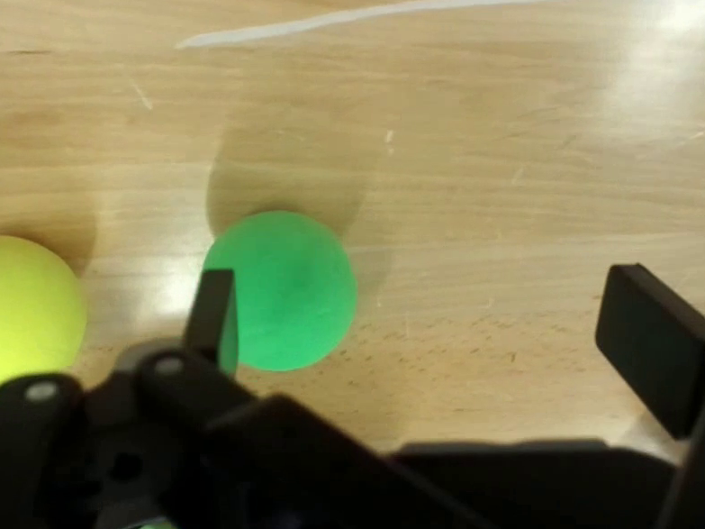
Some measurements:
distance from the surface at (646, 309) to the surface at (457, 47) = 12.7cm.
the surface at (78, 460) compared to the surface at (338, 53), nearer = The surface at (78, 460).
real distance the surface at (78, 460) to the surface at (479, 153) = 19.8cm.
